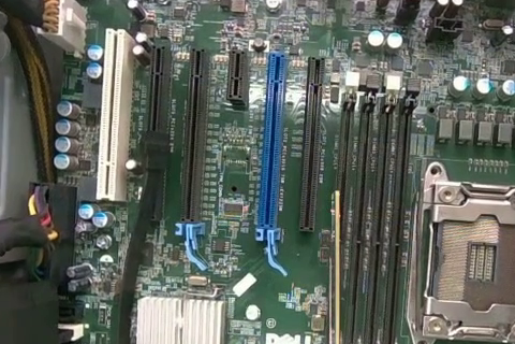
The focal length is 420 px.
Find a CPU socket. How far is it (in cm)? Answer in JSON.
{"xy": [483, 256], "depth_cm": 22.8}
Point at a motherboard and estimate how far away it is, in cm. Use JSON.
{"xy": [232, 181], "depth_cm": 22.8}
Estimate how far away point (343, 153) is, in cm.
22.7
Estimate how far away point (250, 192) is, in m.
0.229
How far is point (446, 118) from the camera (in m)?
0.224
